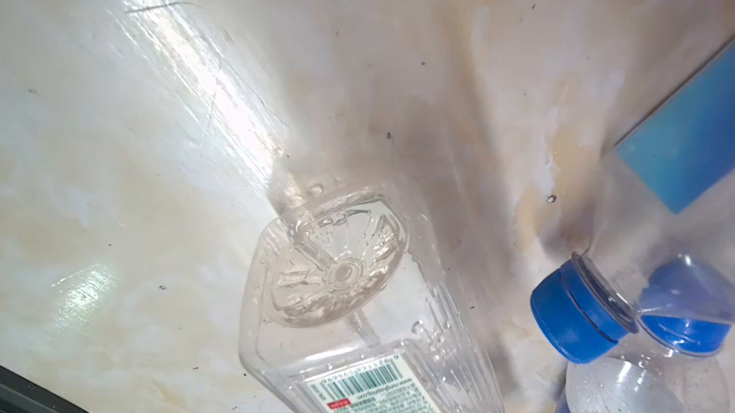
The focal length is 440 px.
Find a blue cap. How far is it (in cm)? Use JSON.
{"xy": [579, 312], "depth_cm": 14.4}
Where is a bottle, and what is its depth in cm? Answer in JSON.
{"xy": [357, 342], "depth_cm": 10.8}
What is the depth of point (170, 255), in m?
0.160
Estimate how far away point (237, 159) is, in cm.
14.0
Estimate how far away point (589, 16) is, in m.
0.126
